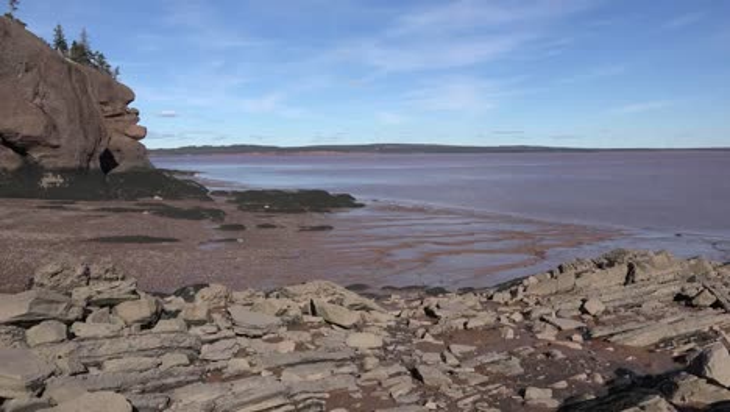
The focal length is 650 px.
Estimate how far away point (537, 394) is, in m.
8.68
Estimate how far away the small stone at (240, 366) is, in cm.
900.8
